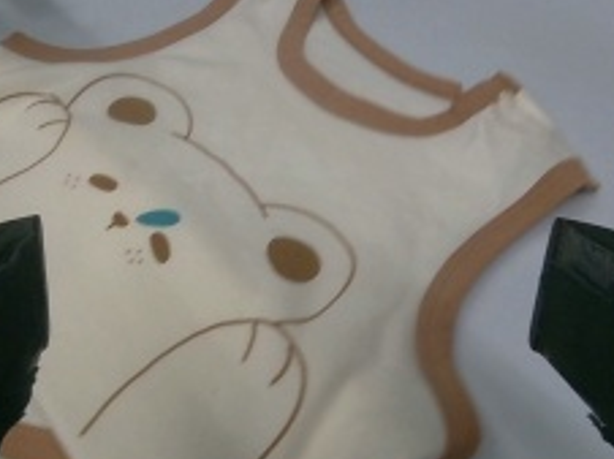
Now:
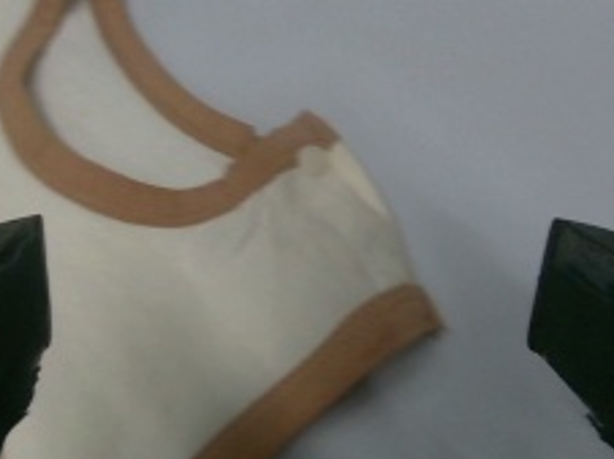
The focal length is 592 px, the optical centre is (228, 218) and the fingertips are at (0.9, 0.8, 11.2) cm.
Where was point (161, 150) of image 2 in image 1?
[401, 96]
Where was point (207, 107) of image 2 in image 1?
[425, 74]
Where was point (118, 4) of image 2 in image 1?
[347, 17]
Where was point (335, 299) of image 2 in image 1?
[531, 168]
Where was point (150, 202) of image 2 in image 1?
[404, 123]
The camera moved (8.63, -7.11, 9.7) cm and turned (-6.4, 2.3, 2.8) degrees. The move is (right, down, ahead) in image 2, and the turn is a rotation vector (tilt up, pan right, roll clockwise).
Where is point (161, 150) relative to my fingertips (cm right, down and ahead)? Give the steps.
In image 1: (401, 96)
Lens distortion: small
Corrected for the turn = (401, 96) rotated by (6.4, -2.3, -2.8) degrees = (372, 19)
Disparity in x = 372 - 161 = 211 px
Pixels from centre = 372 - 228 = 144 px
Depth = (focal length * move right - pixels from centre * move ahead) / disparity = (592 * 8.63 - 144 * 9.7) / 211 = (5108.96 - 1396.8) / 211 = 3712.16 / 211 = 17.6 cm
Right of the camera = (x - centre x) * depth / focal length = (161 - 228) * 17.6 / 592 = -2.0 cm
Down from the camera = (y - centre y) * depth / focal length = (150 - 218) * 17.6 / 592 = -2.0 cm
From the fingertips = (right, down, depth) - fingertips = (-2.0, -2.0, 17.6) - (0.9, 0.8, 11.2) = (-2.9, -2.8, 6.4) cm
Between the fingers? no
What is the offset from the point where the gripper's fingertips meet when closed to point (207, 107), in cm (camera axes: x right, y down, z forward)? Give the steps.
In image 1: (425, 74)
Lens distortion: small
Corrected for the turn = (425, 74) rotated by (6.4, -2.3, -2.8) degrees = (396, -5)
Disparity in x = 396 - 207 = 189 px
Pixels from centre = 396 - 228 = 168 px
Depth = (focal length * move right - pixels from centre * move ahead) / disparity = (592 * 8.63 - 168 * 9.7) / 189 = (5108.96 - 1629.6) / 189 = 3479.36 / 189 = 18.4 cm
Right of the camera = (x - centre x) * depth / focal length = (207 - 228) * 18.4 / 592 = -0.7 cm
Down from the camera = (y - centre y) * depth / focal length = (107 - 218) * 18.4 / 592 = -3.4 cm
From the fingertips = (right, down, depth) - fingertips = (-0.7, -3.4, 18.4) - (0.9, 0.8, 11.2) = (-1.6, -4.2, 7.2) cm
Between the fingers? no
